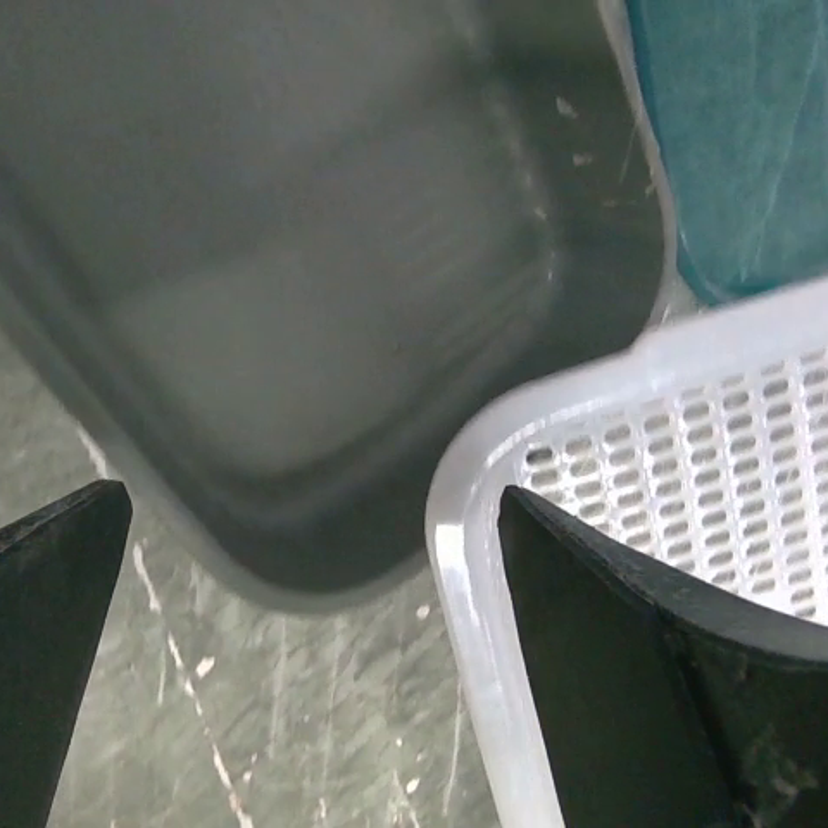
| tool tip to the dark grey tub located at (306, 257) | 16.4 centimetres |
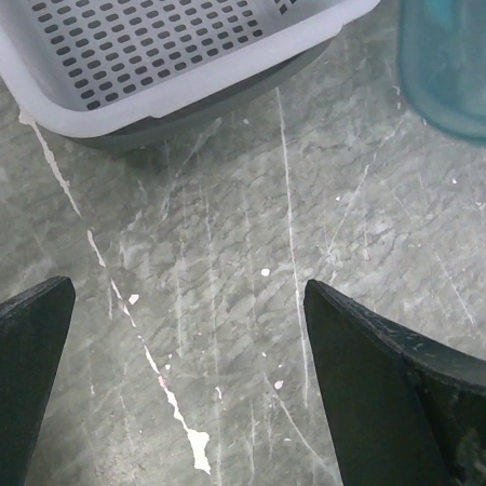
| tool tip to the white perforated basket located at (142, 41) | 27.2 centimetres |
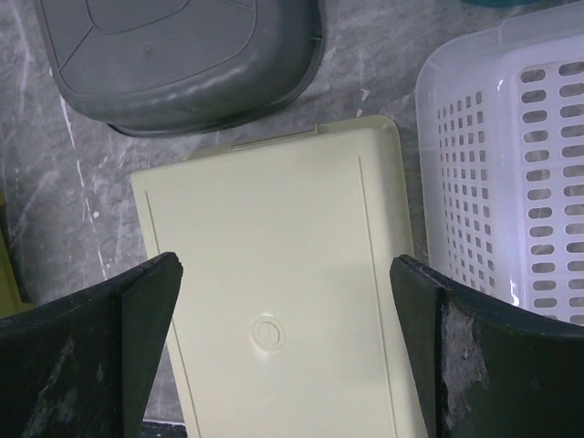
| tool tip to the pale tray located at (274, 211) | 9.8 centimetres |
